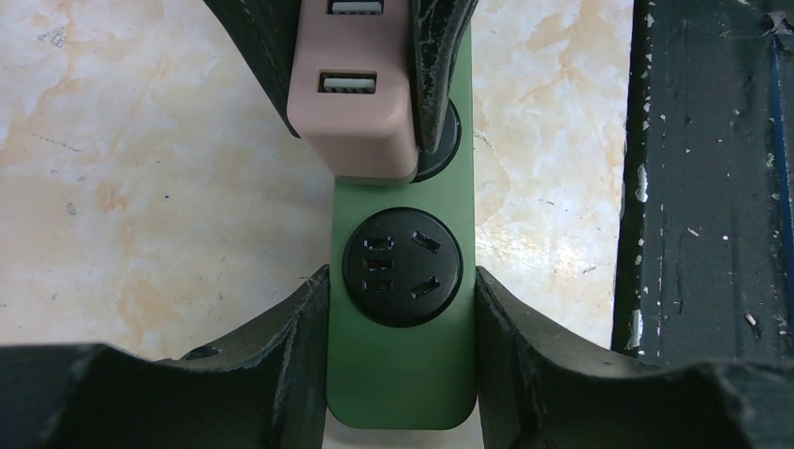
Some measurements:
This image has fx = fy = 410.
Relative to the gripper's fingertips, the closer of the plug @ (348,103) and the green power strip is the green power strip.
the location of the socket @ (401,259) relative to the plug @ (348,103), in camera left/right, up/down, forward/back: 0.4 inches right, 1.4 inches down and 1.5 inches forward
